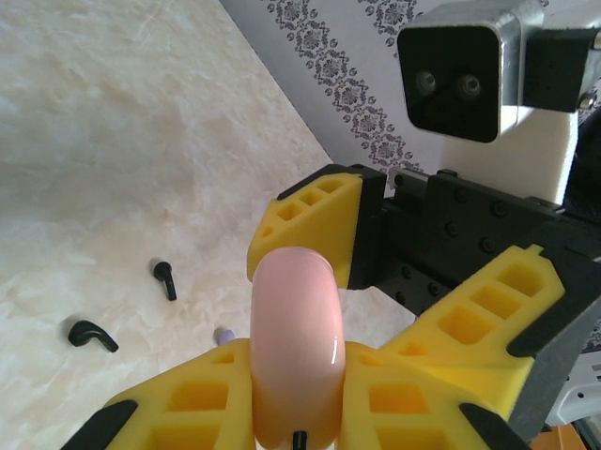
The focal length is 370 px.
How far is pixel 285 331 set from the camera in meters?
0.07

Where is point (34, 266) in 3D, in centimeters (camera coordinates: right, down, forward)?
(-16.8, 2.5, 23.6)

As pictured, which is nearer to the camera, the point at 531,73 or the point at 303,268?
the point at 303,268

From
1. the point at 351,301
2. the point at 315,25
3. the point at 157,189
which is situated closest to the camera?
the point at 157,189

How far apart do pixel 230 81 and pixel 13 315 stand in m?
0.41

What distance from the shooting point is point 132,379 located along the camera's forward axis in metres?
0.25

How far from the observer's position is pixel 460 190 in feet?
0.48

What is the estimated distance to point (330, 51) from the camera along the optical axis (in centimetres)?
64.6

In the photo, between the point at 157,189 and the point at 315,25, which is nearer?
the point at 157,189

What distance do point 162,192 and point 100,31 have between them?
0.622 feet

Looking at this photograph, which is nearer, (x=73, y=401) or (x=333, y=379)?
(x=333, y=379)

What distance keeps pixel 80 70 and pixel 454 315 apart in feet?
1.23

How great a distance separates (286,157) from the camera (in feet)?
1.78

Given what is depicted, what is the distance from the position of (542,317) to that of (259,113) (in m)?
0.50

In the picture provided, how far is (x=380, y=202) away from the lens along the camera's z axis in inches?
6.93

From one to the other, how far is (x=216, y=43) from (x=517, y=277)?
552 mm

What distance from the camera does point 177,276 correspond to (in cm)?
31.3

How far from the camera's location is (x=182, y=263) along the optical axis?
323 millimetres

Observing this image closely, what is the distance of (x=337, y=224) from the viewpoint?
16.4 cm

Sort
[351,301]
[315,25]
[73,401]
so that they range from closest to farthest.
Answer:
[73,401] → [351,301] → [315,25]

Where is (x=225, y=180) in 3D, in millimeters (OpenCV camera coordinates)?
(-77, -54, 418)

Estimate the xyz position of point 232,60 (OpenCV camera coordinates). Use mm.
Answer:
(-93, -252, 552)

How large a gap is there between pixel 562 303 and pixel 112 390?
0.823ft
